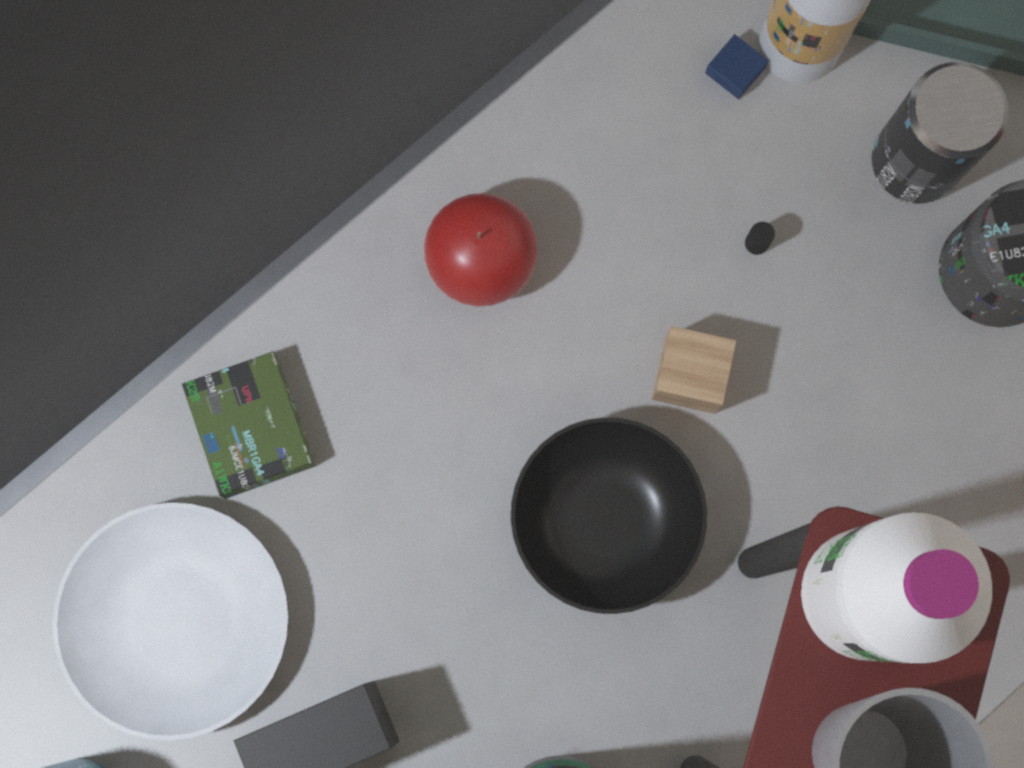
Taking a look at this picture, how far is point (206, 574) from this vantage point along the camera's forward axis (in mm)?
1157

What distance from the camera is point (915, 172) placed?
113.4cm

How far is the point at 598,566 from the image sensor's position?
1157 mm

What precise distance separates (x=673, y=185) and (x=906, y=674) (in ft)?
1.49

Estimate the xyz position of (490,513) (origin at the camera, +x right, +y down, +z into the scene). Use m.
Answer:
(-0.015, 0.091, 1.167)

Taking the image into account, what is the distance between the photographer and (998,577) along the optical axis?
34.63 inches

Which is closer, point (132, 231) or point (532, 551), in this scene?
point (532, 551)

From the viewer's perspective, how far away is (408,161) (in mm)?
1828

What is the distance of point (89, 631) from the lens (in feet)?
3.75

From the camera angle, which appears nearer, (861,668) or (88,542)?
(861,668)

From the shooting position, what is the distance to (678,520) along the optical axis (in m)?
1.15

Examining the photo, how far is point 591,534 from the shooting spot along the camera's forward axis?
1161mm

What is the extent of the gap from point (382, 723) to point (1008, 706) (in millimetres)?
902

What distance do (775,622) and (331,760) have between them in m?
0.32

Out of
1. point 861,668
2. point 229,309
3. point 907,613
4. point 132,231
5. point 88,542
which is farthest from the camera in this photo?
point 229,309

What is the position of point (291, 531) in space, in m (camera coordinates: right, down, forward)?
(-0.155, 0.104, 1.166)

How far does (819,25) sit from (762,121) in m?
0.12
